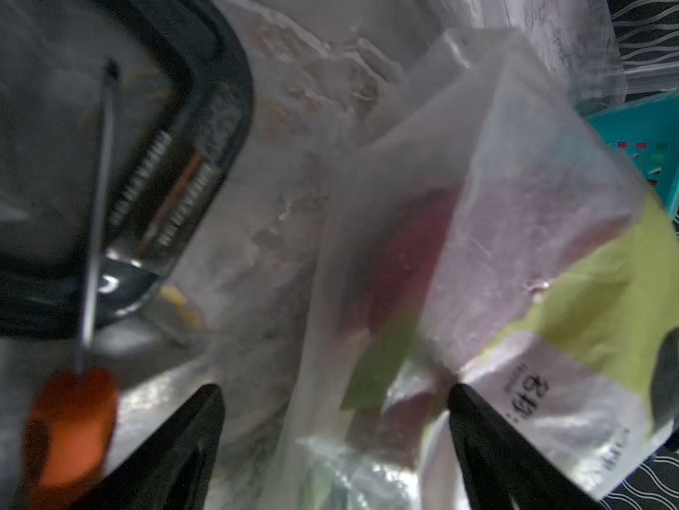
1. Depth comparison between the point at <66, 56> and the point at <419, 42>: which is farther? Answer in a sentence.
The point at <419, 42> lies farther out.
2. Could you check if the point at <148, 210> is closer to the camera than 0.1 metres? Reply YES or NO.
YES
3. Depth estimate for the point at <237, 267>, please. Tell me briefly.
About 0.110 metres from the camera.
